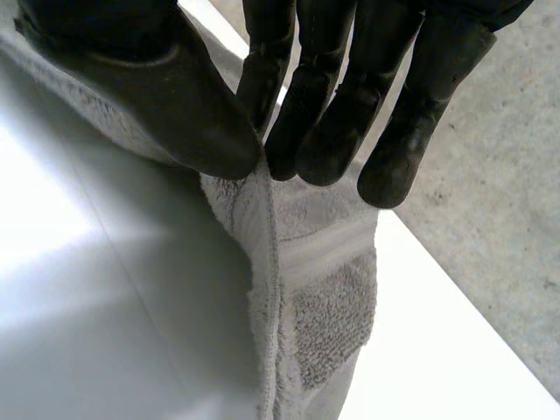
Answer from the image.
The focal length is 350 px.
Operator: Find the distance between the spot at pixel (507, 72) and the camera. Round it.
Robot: 0.53m
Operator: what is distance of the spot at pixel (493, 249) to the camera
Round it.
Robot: 0.55m
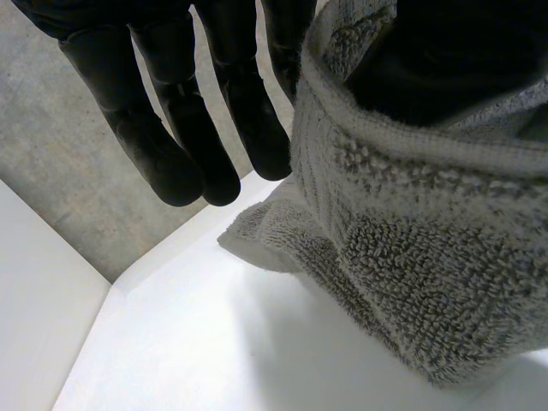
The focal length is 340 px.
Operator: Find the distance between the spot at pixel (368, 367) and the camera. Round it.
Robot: 0.14m
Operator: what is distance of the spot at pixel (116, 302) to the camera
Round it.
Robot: 0.47m
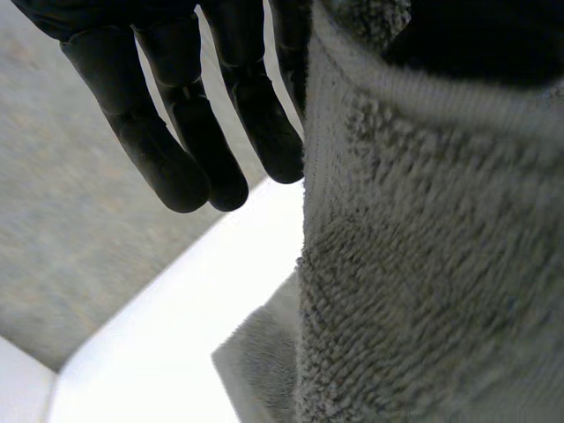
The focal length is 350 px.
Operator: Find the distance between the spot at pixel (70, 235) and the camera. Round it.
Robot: 0.57m
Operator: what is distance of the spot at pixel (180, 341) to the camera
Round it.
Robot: 0.40m
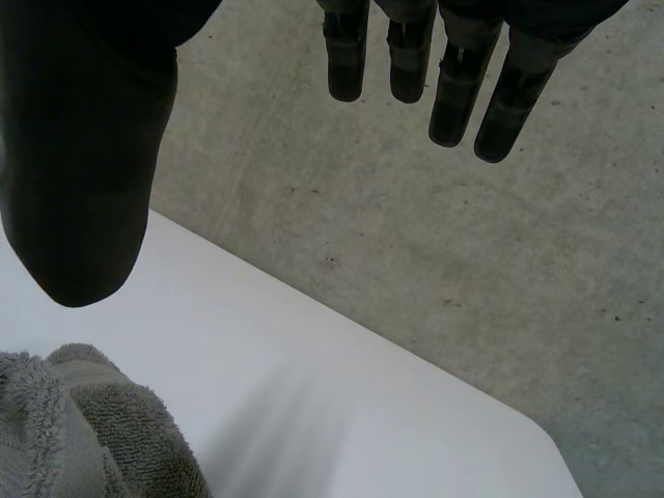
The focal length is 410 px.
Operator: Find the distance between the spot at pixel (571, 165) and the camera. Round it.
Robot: 0.59m
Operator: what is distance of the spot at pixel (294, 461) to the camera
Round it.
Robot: 0.36m
